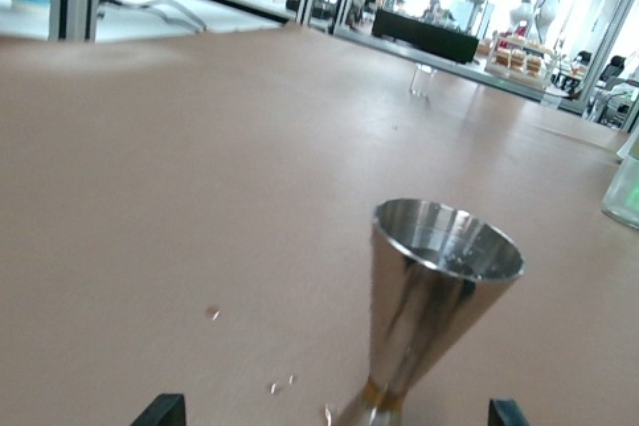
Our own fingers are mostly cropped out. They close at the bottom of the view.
Which way is the metal jigger at <434, 286> from the fingertips, left or right, and how far?
A. right 3 centimetres
B. left 3 centimetres
A. right 3 centimetres
What is the distance between the camera and the metal jigger at <434, 286>?
A. 14 centimetres
B. 24 centimetres
A. 14 centimetres
Which way, up or down in its own camera frame, should the end effector shift to point directly at the metal jigger at <434, 286>?
A. down
B. up
B. up
